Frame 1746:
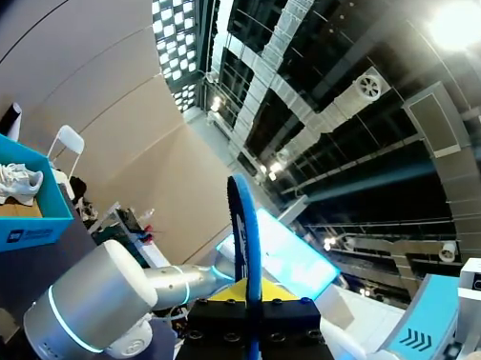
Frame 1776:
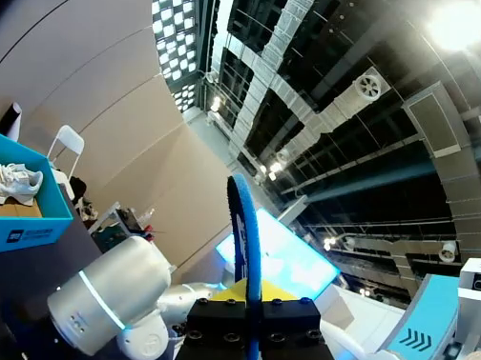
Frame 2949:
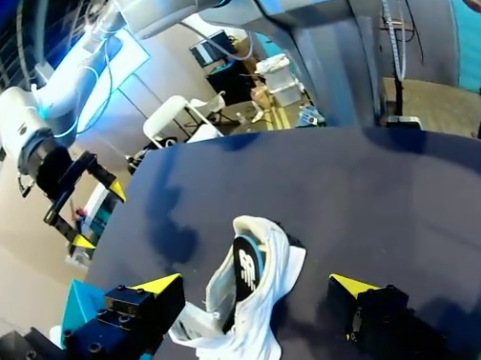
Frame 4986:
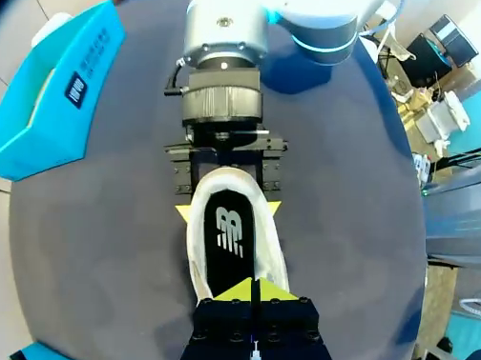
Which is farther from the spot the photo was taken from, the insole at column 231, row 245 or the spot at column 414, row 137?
The spot at column 414, row 137
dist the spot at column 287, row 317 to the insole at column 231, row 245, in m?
~0.16 metres
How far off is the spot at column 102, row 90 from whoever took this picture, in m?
~0.32 metres
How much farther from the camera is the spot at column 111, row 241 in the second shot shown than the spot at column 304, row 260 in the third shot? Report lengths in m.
1.23 metres
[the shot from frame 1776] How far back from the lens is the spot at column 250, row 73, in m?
~6.56 metres
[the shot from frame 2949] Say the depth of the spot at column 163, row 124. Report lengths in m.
~1.54 metres
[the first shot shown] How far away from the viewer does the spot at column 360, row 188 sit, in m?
~5.39 metres
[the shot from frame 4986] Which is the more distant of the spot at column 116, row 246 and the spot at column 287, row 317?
The spot at column 116, row 246
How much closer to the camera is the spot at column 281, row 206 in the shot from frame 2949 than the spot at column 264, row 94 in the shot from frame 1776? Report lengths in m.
5.90 metres
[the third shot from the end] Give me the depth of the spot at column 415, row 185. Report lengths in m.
~4.16 metres
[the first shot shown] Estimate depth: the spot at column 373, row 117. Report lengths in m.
~4.66 metres
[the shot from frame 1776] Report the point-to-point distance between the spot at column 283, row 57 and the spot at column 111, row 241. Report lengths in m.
~5.78 metres
